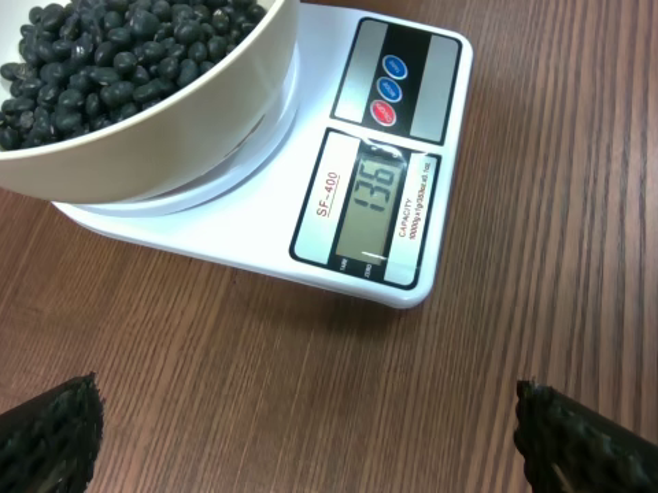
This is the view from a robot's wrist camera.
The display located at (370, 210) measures 0.021 metres across.
